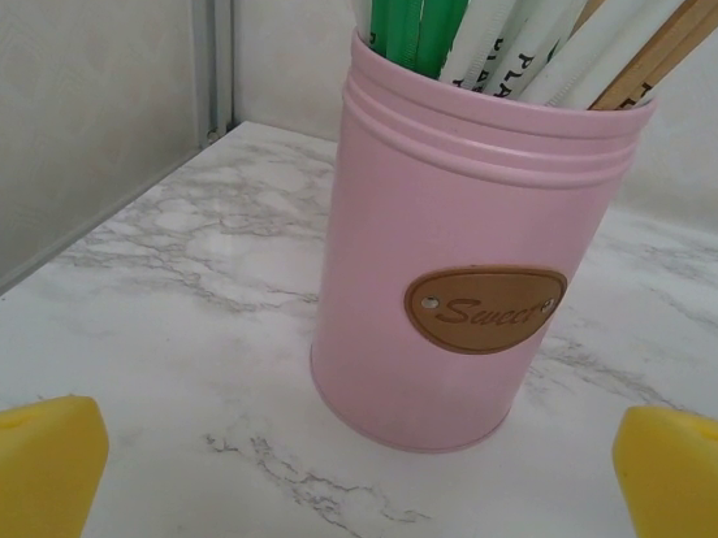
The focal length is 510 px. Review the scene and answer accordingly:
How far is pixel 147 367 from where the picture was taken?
0.24 metres

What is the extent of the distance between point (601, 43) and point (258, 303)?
0.21 m

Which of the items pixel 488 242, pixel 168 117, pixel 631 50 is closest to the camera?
pixel 631 50

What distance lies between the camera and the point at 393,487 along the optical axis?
210 millimetres

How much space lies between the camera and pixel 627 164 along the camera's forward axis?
15.9 cm

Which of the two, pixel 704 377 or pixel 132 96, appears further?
pixel 132 96

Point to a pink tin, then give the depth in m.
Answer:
[468,247], 0.160 m

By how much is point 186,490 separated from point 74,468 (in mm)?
124

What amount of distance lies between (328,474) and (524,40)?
0.570 feet

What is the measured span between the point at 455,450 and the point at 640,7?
0.592ft

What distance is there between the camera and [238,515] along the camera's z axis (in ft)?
0.63

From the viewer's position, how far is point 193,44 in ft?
1.48

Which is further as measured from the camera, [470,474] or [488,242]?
[470,474]

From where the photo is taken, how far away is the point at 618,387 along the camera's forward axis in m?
0.27

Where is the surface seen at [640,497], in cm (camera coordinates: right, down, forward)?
(4.9, 3.9, 8.7)

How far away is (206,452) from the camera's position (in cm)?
21.1

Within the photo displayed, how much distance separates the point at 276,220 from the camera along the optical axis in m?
0.36

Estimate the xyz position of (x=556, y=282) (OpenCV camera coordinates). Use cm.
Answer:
(6.8, 0.5, 17.6)
